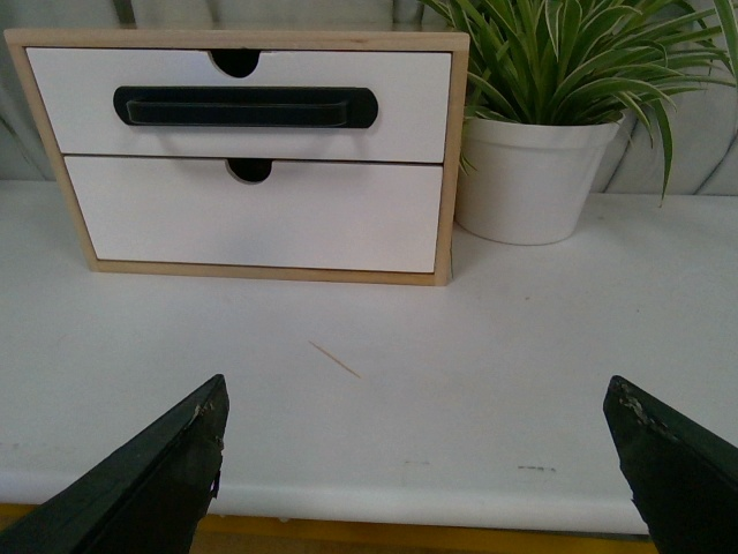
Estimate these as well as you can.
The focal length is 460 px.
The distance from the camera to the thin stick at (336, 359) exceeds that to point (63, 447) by 68mm.
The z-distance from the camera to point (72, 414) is 300mm.
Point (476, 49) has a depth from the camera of 457mm.
